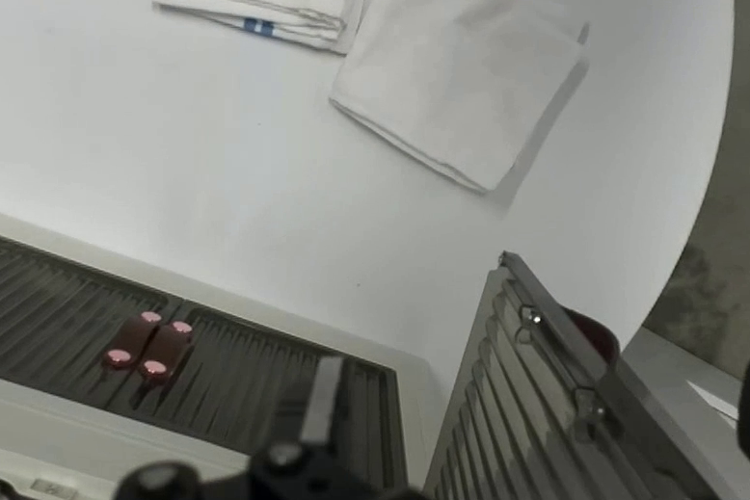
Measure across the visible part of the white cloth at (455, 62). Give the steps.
Real size: about 16.8 cm
Edges: (367, 12), (544, 114)
Apparent size = sqrt((544 - 367)^2 + (114 - 12)^2) = 204 px
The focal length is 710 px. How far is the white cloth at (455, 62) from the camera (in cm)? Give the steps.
Distance from the camera = focal length * real size / apparent size = 710 * 16.8 / 204 = 58.5 cm
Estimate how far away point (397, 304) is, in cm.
67.4
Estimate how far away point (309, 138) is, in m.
0.617
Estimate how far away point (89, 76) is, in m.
0.594
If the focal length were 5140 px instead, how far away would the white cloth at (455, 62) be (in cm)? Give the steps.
Distance from the camera = focal length * real size / apparent size = 5140 * 16.8 / 204 = 423.3 cm
